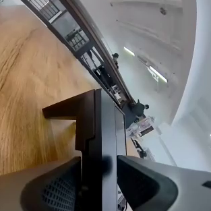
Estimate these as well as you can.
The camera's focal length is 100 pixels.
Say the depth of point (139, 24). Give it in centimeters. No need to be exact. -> about 322 cm
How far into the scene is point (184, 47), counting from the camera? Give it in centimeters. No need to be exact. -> about 221 cm
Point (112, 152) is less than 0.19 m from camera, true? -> yes
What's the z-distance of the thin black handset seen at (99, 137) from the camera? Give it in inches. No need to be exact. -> about 4 in
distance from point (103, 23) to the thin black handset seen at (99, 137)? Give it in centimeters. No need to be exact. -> about 592 cm
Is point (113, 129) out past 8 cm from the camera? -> yes
